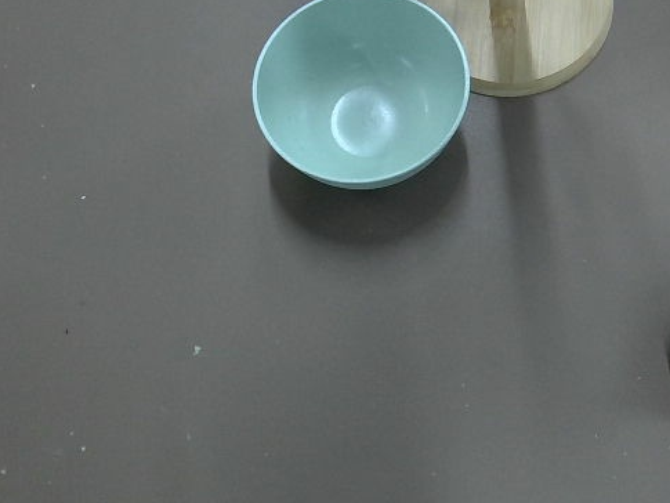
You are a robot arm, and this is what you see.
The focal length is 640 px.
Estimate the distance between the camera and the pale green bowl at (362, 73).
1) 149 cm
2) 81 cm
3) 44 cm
3
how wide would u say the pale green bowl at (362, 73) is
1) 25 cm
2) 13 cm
2
